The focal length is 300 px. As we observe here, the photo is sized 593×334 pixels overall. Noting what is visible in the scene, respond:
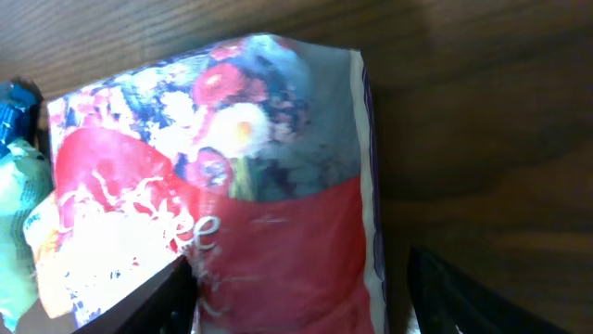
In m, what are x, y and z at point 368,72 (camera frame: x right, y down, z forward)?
(0.028, -0.035, 0.112)

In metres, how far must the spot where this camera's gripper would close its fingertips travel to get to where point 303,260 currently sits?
0.024

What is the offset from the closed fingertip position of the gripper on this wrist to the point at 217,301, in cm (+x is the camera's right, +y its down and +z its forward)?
(-2.0, 0.2, -1.5)

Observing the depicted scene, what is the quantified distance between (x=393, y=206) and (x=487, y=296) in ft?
0.168

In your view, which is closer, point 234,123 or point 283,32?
point 234,123

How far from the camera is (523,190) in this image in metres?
0.091

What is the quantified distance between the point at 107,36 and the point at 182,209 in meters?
0.172

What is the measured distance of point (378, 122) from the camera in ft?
0.367

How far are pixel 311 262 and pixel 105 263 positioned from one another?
0.071 metres

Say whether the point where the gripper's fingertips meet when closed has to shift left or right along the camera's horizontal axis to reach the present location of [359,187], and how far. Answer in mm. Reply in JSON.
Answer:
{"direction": "right", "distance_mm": 17}

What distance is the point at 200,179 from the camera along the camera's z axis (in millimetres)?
79

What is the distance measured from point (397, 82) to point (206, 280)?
9.0cm

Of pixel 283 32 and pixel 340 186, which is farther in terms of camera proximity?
pixel 283 32

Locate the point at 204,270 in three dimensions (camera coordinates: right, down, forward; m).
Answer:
(-0.024, 0.028, 0.080)

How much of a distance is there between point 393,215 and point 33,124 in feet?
0.980

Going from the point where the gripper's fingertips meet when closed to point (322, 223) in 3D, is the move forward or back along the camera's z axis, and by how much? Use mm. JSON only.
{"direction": "back", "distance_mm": 20}

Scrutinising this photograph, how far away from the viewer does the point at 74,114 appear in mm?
102

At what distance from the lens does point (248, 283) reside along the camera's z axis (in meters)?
0.076

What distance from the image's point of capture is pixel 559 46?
0.085 metres

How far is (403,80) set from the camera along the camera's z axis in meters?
0.106

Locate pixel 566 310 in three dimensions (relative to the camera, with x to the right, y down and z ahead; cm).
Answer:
(8.1, 4.3, 8.8)

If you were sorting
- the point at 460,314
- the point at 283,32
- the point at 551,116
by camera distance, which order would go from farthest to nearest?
the point at 283,32 > the point at 551,116 > the point at 460,314

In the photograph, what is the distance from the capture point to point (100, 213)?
98mm

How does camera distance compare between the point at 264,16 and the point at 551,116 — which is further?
the point at 264,16

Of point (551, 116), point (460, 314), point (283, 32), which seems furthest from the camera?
point (283, 32)

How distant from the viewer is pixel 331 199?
0.075 m

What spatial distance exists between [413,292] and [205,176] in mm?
70
